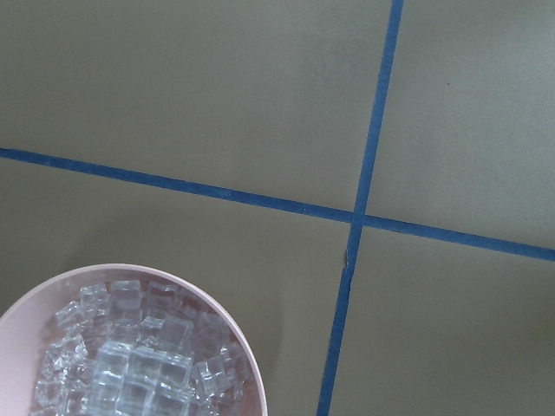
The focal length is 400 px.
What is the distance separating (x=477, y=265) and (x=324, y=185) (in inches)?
5.88

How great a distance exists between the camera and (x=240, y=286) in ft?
1.17

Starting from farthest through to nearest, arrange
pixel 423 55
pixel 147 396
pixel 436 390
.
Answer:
pixel 423 55
pixel 436 390
pixel 147 396

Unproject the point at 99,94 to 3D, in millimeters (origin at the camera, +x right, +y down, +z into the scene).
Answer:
(-169, -105, 377)

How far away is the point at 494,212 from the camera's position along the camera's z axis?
1.151 ft

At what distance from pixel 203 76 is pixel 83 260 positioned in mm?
202

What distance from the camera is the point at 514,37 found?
362 millimetres

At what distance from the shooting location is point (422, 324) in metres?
0.35

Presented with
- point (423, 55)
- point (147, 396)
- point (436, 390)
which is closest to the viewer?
point (147, 396)

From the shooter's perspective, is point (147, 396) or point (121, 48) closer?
point (147, 396)

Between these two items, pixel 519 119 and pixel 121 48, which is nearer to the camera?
pixel 519 119

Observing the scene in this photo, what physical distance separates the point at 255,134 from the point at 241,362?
195 mm

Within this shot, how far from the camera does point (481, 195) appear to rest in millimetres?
353

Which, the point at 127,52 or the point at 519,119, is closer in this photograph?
the point at 519,119

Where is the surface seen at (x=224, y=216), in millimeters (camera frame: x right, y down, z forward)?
(-49, 9, 362)

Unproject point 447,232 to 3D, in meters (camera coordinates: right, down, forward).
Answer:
(0.148, 0.023, 0.352)

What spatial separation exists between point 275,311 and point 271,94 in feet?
0.64

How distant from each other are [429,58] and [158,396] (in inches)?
14.27

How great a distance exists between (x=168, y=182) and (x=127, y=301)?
0.369 feet

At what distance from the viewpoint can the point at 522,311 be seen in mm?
344

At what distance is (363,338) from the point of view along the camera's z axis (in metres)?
0.35

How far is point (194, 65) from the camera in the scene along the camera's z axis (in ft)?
1.23

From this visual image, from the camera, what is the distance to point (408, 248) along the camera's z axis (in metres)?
0.35
